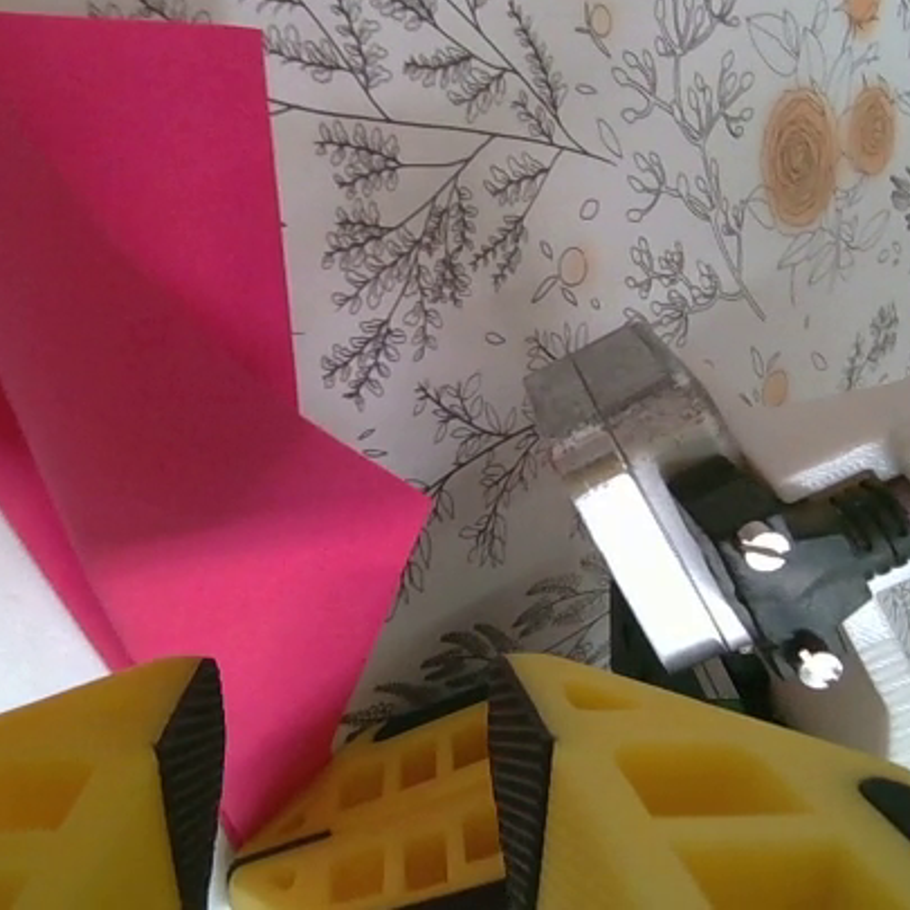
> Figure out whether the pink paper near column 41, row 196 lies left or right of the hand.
Hmm, left.
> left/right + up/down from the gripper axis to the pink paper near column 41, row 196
You'd move 4.6 cm to the left and 3.9 cm up.
